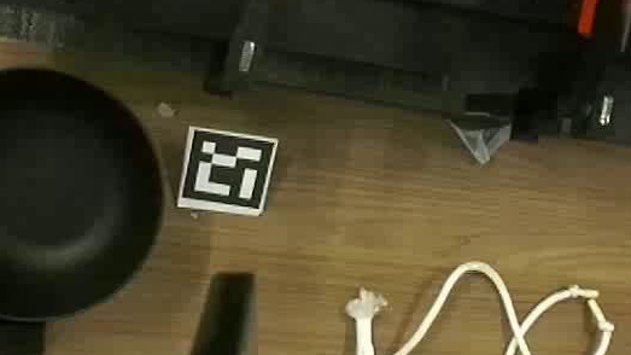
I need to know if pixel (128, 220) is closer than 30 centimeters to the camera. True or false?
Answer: False
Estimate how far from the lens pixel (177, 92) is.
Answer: 66.9 centimeters
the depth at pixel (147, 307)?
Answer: 68.9 centimeters
